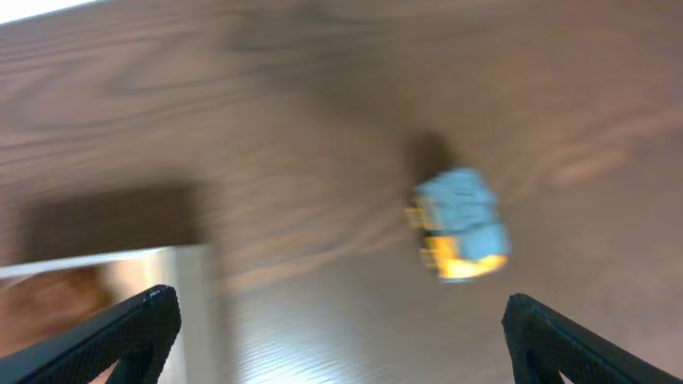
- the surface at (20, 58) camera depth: 0.358m
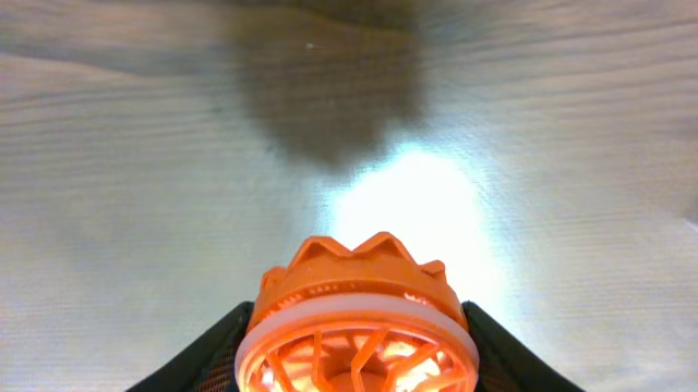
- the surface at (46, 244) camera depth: 0.153m
